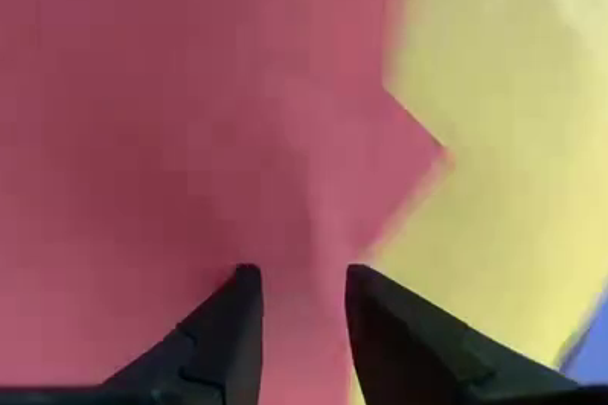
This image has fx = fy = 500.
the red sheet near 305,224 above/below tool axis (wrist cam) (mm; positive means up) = +12
